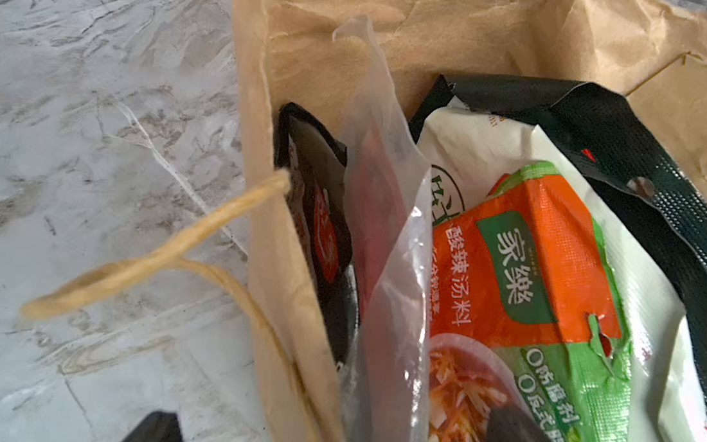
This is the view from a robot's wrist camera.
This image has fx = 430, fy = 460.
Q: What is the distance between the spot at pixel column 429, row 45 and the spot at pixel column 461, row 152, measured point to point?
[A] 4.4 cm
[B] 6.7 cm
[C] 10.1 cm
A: A
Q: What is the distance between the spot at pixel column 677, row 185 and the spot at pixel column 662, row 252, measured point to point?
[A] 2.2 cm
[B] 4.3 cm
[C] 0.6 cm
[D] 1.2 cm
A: A
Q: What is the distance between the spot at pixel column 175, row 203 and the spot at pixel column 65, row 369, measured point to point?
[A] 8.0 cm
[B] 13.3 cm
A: B
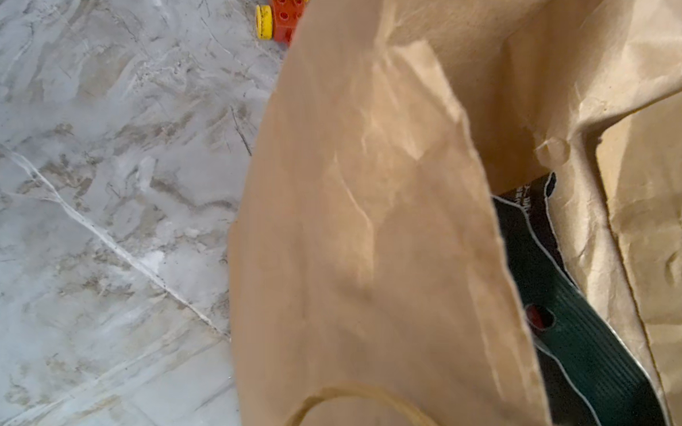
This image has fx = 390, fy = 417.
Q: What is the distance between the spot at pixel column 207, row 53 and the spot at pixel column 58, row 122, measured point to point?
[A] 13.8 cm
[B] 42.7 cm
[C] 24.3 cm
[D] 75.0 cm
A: A
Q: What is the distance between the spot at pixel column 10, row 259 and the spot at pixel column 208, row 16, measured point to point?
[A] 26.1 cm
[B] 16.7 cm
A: A
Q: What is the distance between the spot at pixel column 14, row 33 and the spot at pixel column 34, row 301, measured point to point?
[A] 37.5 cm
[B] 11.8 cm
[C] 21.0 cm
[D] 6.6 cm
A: C
